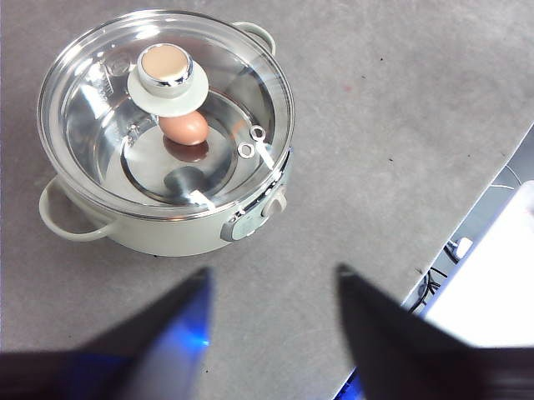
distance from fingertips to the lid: 36.1 cm
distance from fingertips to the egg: 29.3 cm
